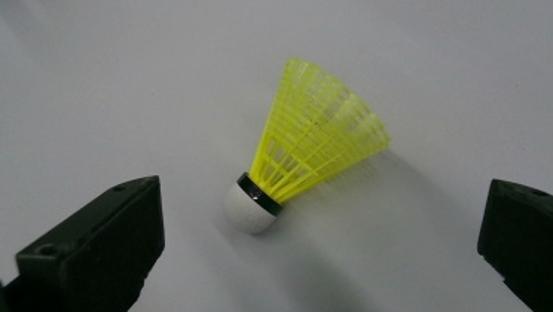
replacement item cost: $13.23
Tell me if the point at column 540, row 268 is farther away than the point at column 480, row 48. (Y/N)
N.
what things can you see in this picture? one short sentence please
there's a yellow shuttlecock on a pale surface, with two dark gripper fingers at the edges.
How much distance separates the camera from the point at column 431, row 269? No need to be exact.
About 15 cm.
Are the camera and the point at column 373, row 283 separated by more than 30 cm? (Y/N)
N.
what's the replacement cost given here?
it's $13.23
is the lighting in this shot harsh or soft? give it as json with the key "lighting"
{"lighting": "soft"}
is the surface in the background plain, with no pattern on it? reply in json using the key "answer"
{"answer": "yes"}
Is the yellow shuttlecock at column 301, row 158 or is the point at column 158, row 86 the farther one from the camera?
The point at column 158, row 86.
